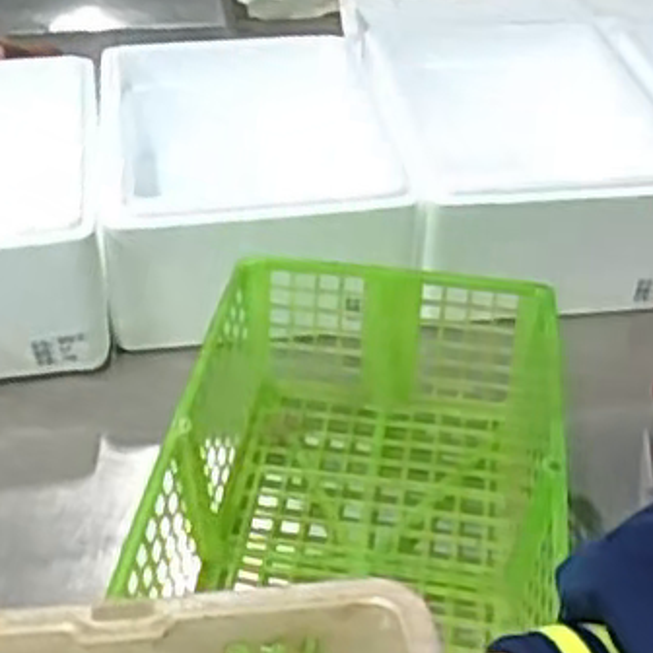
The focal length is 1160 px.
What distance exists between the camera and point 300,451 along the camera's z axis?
2.581ft

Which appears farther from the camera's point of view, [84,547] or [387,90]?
[387,90]

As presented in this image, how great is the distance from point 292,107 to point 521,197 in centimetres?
27.6

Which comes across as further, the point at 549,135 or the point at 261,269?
the point at 549,135

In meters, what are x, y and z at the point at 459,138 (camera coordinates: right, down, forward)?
(0.123, -0.173, 1.059)

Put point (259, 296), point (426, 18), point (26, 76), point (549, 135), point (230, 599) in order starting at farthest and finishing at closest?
point (426, 18), point (549, 135), point (26, 76), point (259, 296), point (230, 599)

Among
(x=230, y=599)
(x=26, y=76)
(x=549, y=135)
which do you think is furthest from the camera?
(x=549, y=135)

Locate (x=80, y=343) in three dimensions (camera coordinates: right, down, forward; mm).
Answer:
(-174, 11, 828)

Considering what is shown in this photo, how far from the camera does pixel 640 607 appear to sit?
0.331 meters

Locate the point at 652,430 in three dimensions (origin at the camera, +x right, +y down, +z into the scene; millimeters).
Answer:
(229, 72, 828)

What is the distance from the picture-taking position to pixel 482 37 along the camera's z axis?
1037 mm

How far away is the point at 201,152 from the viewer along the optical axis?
103.1 cm

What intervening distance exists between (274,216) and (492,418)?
0.677 feet

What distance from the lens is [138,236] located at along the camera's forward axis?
0.798m

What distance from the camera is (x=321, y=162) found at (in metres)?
1.053

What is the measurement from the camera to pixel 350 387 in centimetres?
82.7

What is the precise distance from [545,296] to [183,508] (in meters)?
0.277

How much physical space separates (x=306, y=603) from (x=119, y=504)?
1.000ft

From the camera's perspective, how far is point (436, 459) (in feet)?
2.573

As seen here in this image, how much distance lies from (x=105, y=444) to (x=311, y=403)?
14.4 centimetres

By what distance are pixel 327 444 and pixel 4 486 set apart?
213 mm

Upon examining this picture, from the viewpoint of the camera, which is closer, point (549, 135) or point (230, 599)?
point (230, 599)

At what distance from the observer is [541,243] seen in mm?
865
